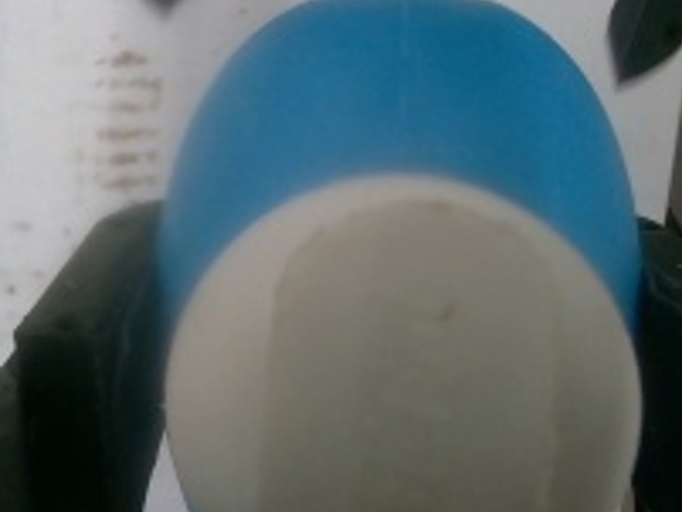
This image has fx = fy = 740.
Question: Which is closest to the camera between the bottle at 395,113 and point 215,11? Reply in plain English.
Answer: Of the bottle at 395,113 and point 215,11, the shallower in depth is the bottle at 395,113.

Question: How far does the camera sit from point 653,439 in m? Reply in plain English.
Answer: The camera is separated from point 653,439 by 0.087 meters.

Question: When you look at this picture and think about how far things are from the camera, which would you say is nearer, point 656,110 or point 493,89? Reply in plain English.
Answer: In the comparison between point 656,110 and point 493,89, the closer to the camera is point 493,89.

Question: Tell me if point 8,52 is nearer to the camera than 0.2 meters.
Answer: no

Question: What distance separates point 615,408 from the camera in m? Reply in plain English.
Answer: From the viewpoint of this photo, point 615,408 is 0.073 meters away.

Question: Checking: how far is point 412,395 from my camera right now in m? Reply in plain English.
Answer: In this image, the depth of point 412,395 is roughly 0.070 meters.

